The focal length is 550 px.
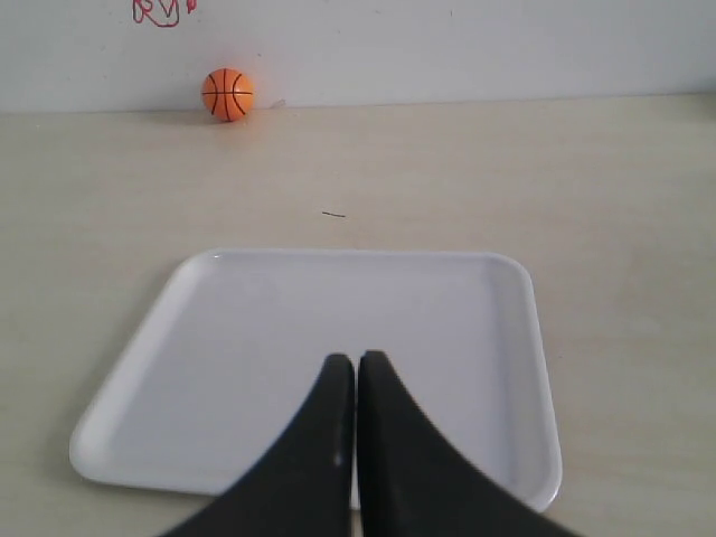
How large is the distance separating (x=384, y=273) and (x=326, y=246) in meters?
0.061

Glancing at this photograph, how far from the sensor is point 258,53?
654 mm

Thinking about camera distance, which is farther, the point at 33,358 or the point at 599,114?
the point at 599,114

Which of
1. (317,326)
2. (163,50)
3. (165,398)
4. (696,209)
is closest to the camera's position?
(165,398)

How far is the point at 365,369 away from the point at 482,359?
25.2 centimetres

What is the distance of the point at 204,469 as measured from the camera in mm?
299

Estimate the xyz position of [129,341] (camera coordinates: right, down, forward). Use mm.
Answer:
(-154, 65, 376)

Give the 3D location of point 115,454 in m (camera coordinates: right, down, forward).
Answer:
(-0.135, 0.117, 0.312)

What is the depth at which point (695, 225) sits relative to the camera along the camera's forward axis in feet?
1.422

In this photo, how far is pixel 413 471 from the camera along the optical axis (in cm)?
7.3

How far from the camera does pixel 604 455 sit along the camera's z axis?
11.26 inches

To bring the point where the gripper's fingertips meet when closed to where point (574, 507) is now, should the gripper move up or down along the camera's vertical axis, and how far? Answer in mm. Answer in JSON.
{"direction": "down", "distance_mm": 93}

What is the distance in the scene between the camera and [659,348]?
0.339 metres

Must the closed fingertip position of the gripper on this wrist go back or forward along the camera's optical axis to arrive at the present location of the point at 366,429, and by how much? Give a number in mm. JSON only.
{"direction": "back", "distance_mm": 25}

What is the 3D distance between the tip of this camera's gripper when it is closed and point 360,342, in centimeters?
24.4

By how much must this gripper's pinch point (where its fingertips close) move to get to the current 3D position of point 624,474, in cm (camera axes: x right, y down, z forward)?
(13.4, 8.2, 15.7)

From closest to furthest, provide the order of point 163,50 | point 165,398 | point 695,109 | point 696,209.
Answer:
1. point 165,398
2. point 696,209
3. point 695,109
4. point 163,50

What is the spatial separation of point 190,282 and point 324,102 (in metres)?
0.340

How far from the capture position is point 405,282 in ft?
1.336

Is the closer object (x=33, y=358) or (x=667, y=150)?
(x=33, y=358)

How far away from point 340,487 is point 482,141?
544 mm

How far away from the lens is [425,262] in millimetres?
420

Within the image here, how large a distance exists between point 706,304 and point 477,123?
12.55 inches

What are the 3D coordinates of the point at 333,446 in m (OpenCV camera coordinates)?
(-0.003, 0.029, 0.080)

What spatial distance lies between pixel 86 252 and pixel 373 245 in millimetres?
247

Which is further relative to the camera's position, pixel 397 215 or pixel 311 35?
pixel 311 35

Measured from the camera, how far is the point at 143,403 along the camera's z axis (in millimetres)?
340
